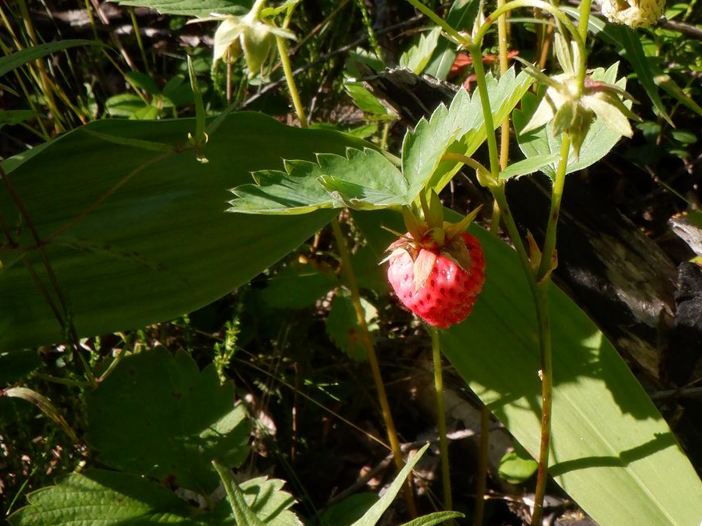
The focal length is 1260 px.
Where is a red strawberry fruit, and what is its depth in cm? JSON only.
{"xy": [437, 271], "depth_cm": 16.7}
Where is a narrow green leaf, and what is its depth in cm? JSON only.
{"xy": [599, 436], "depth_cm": 19.3}
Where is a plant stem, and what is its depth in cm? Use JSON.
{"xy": [543, 355], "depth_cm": 18.2}
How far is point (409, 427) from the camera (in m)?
0.248
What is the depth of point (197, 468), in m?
0.201
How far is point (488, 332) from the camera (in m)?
0.201
